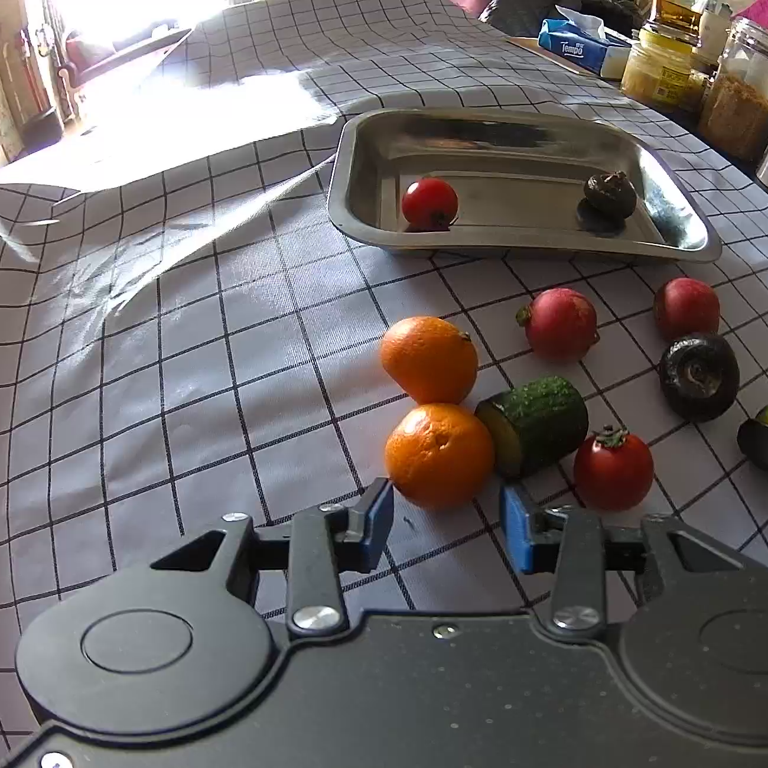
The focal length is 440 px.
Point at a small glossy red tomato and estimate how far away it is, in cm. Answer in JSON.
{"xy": [430, 201], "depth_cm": 23.8}
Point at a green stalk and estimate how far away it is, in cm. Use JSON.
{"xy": [612, 438], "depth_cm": 15.5}
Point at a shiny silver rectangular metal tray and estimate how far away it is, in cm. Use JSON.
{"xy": [504, 127], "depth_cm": 31.1}
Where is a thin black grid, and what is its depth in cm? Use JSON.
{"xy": [149, 355], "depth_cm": 19.8}
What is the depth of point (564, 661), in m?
0.052
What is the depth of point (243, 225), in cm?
25.4
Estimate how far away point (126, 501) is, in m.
0.155
